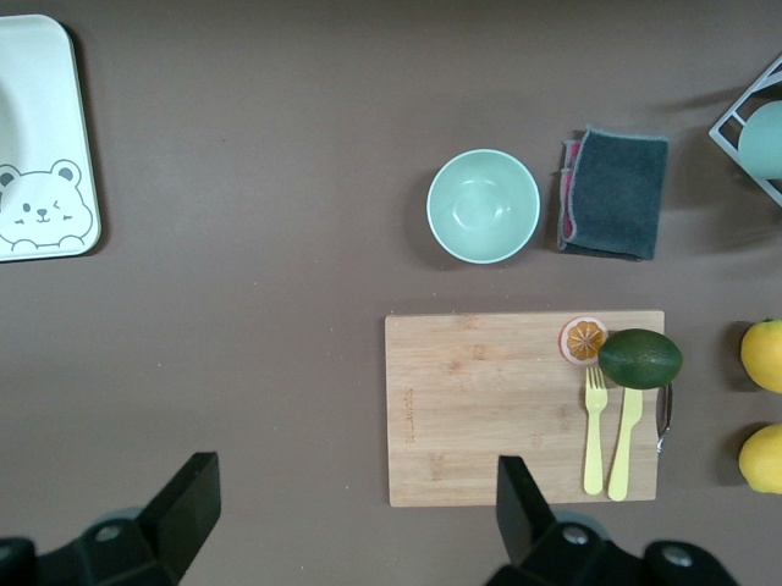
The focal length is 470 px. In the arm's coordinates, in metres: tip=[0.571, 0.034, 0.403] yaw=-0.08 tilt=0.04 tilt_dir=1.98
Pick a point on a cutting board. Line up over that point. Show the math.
Cutting board: at (482, 385)
Spot straight below the gripper: (387, 317)
Gap right in the image ~ 0.111 m
Gap up in the image ~ -0.081 m
Image right, in the arm's axes = (cos(yaw), sin(yaw)) = (cos(-0.08), sin(-0.08)) = (0.997, -0.080)
Image up, in the arm's axes = (-sin(yaw), cos(yaw)) = (0.080, 0.997)
Move = gap right * image right + gap up * image up = 0.111 * (0.997, -0.080) + (-0.081) * (0.080, 0.997) = (0.104, -0.090) m
Goal = tip + move = (0.571, 0.034) + (0.104, -0.090) = (0.675, -0.056) m
Length of the move = sqrt(0.104**2 + (-0.090)**2) = 0.138 m
Lined up already (within 0.02 m)? 0.138 >= 0.02, so no
